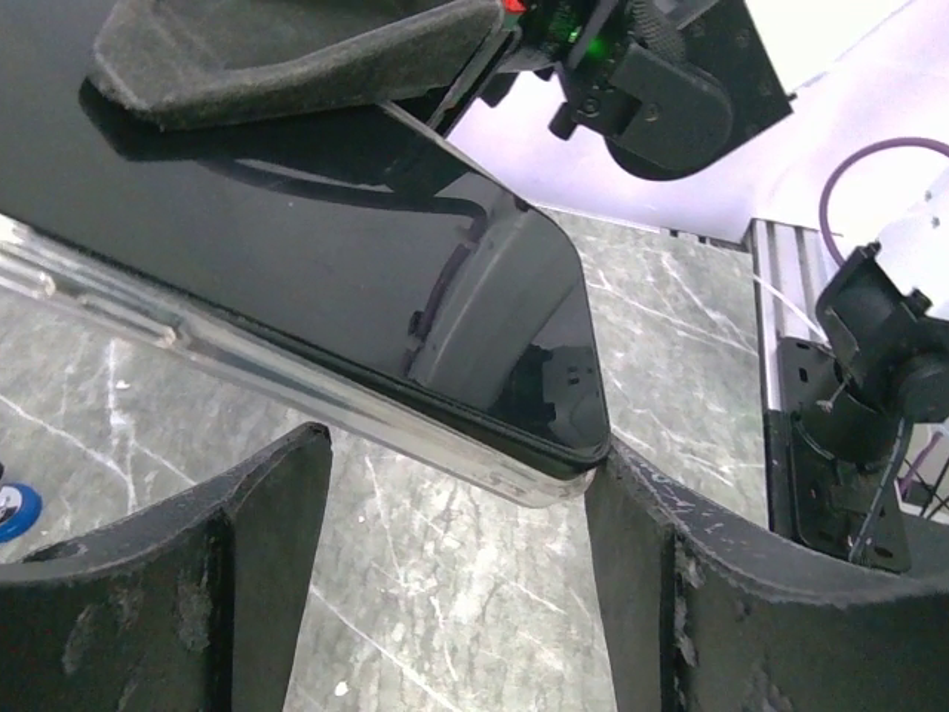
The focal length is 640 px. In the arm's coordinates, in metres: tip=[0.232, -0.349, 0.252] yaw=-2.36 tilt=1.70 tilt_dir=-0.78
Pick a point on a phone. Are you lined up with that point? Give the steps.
Phone: at (304, 248)
Where the gripper would land if lowered straight down: (454, 435)
Offset right in the image ≈ -0.025 m
Offset up in the image ≈ -0.014 m (measured parallel to the ground, though from here the point appears above the landing spot)
Image right, in the arm's axes = (cos(yaw), sin(yaw)) = (cos(-2.36), sin(-2.36)) = (-0.710, -0.704)
Image up, in the arm's axes = (-sin(yaw), cos(yaw)) = (0.704, -0.710)
Move = offset right × image right + offset up × image up = -0.025 × (-0.710, -0.704) + (-0.014) × (0.704, -0.710) = (0.008, 0.028) m
Goal = tip + move = (0.232, -0.349) + (0.008, 0.028) = (0.240, -0.321) m
Length of the move = √(0.008² + 0.028²) = 0.029 m
Lined up (within 0.02 m)? 0.029 ≥ 0.02, so no
